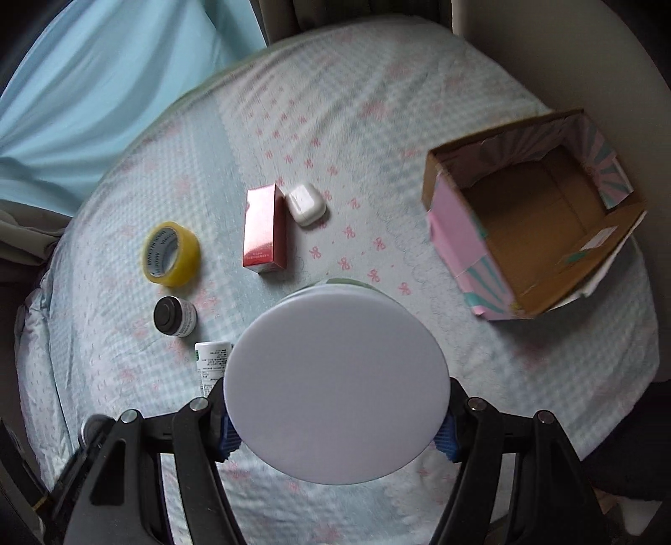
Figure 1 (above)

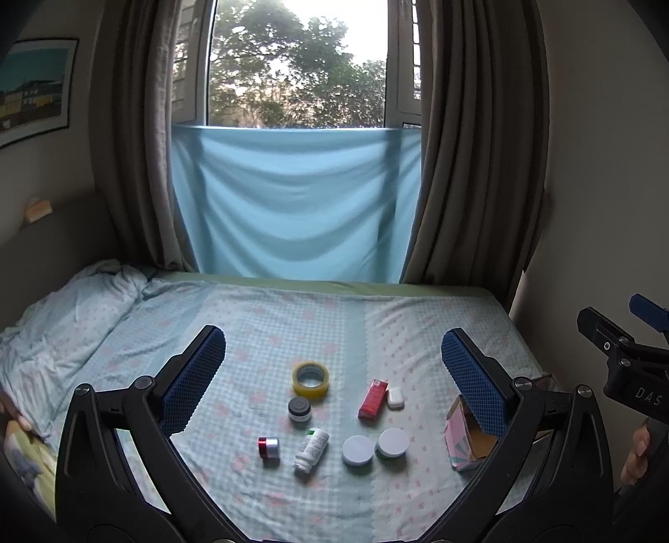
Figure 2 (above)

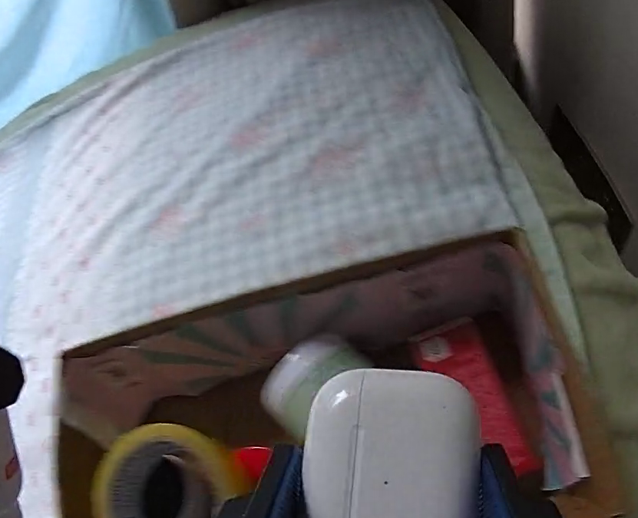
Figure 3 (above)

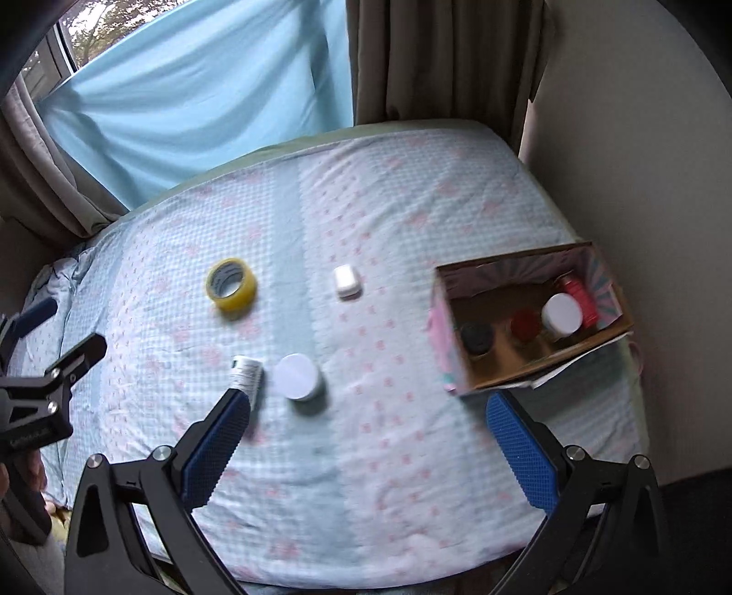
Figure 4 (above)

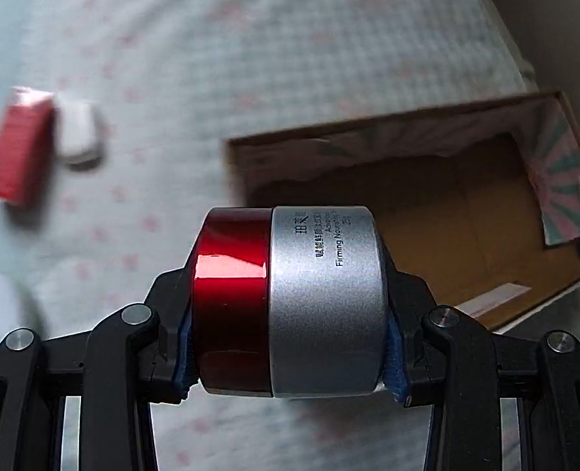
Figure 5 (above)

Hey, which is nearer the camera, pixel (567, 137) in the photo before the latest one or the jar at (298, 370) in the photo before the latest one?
The jar at (298, 370) in the photo before the latest one
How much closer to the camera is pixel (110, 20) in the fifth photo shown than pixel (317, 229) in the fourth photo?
20.6 cm
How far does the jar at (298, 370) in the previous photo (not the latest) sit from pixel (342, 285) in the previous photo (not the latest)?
Roughly 16.3 cm
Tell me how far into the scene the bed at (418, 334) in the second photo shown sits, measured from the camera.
Roughly 78.5 cm
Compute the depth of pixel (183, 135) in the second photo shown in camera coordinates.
Roughly 99.2 cm
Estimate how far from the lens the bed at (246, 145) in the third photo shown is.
Roughly 48.2 cm
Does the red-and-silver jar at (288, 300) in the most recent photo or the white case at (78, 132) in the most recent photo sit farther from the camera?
The white case
